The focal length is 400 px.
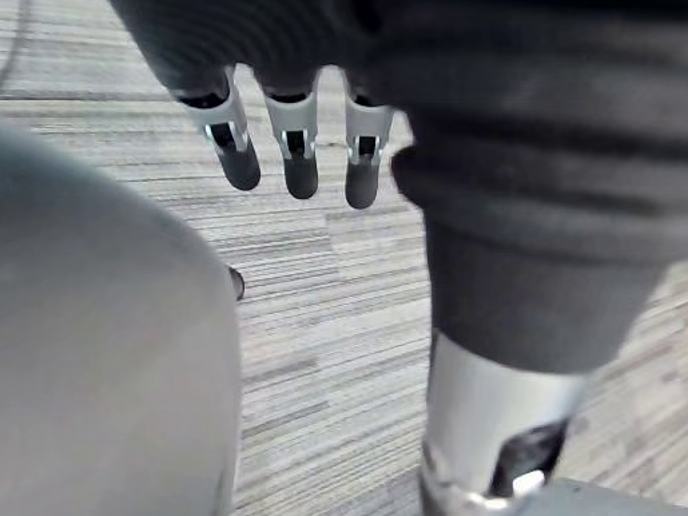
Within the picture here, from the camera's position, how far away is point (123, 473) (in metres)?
0.103

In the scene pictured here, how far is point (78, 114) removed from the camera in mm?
534

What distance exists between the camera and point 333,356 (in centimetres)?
60.2

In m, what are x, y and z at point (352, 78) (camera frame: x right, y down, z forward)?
(0.001, -0.030, 0.071)

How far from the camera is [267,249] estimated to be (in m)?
0.597

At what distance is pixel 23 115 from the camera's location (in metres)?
0.510

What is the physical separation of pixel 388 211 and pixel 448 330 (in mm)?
637

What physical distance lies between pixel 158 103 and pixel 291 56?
58.7 centimetres

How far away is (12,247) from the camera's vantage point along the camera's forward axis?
3.43 inches

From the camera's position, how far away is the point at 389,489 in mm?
587

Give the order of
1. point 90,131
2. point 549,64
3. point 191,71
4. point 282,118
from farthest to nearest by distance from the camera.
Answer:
point 90,131
point 282,118
point 191,71
point 549,64

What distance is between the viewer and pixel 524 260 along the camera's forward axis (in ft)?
0.182

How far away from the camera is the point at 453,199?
5.6 cm

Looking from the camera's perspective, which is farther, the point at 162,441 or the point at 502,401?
the point at 162,441

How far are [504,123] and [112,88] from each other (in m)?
0.636

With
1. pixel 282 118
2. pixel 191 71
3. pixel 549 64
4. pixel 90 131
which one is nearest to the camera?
pixel 549 64

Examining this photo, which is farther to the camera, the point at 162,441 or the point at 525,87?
the point at 162,441

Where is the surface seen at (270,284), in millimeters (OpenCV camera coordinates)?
(-108, 39, 588)

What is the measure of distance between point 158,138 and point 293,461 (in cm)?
48.3

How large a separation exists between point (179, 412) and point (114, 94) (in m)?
0.578

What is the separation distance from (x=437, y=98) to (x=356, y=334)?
586 mm

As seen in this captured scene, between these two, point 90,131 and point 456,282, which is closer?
point 456,282

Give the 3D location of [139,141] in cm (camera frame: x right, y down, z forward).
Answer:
(-27.4, -15.5, 55.4)
